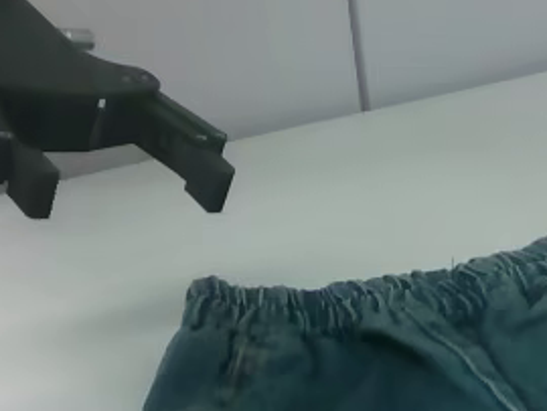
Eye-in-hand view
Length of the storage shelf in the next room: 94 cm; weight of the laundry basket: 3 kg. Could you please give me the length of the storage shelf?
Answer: 94 cm
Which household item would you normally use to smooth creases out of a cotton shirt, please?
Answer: An iron
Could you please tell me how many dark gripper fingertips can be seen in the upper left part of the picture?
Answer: Two
What distance is there between the surface at 171,343 and the surface at 408,175, in cm?
Answer: 26 cm
Say how far the surface at 177,86 is from the waist seen at 420,306. Measure in cm.
Answer: 39 cm
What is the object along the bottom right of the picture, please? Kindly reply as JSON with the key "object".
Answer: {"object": "blue-green garment with a gathered elastic edge"}
Quick one: the waist seen at 420,306 or the surface at 7,254, which is farther out from the camera?
Answer: the surface at 7,254
What is the distance between the camera and the surface at 389,294, in cm?
Answer: 60 cm
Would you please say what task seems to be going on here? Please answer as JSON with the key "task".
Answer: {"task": "handling a piece of clothing on a white surface with a gripper"}
